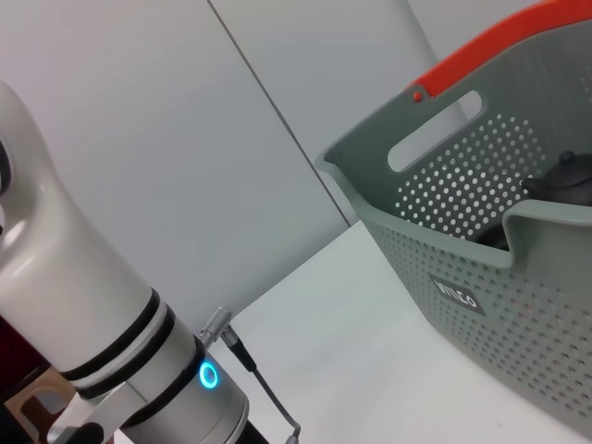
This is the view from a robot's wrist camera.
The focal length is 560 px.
Operator: What's the z-distance of the point at (x=489, y=138) from the camera?
A. 12 inches B. 21 inches C. 4 inches D. 7 inches
Robot: B
Operator: Work out how far the point at (x=24, y=267) is from the point at (x=139, y=110).
A. 20 inches B. 30 inches
Robot: A
Operator: Depth of the point at (x=291, y=331) from the viewer?
A. 16 inches B. 9 inches C. 26 inches D. 44 inches
Robot: C
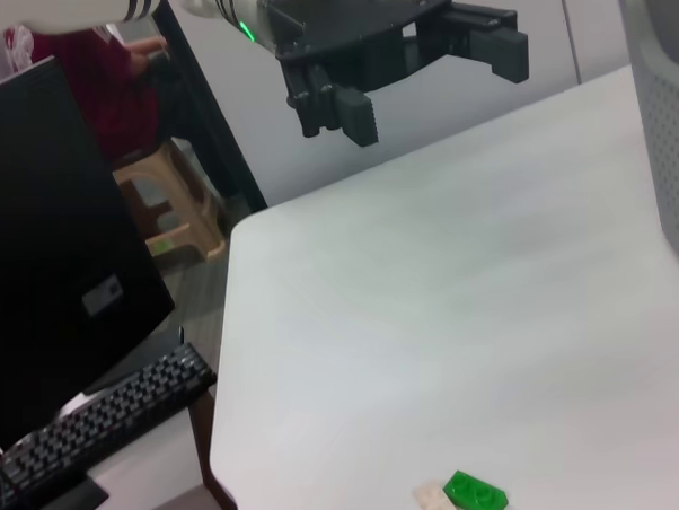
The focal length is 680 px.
Operator: What's the z-distance of the point at (x=351, y=258) from the camera?
A. 38 inches B. 59 inches C. 92 inches D. 25 inches
Robot: D
Operator: Work out how far the point at (x=299, y=330) is from the point at (x=423, y=410).
A. 12 inches B. 3 inches C. 6 inches D. 23 inches
Robot: C
Operator: Depth of the point at (x=588, y=8) from the viewer?
A. 16 inches B. 28 inches
Robot: B
